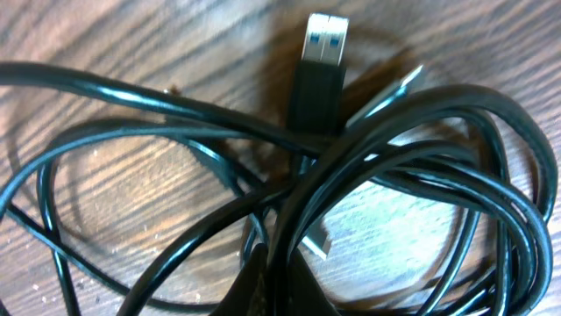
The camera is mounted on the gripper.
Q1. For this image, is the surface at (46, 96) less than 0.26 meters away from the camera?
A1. Yes.

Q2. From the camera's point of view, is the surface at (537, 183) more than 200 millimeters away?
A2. No.

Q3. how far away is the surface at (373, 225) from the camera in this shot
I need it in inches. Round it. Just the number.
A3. 5

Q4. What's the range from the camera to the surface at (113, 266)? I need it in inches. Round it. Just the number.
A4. 6

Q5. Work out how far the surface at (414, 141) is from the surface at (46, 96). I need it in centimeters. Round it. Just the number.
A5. 14

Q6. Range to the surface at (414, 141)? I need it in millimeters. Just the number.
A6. 100

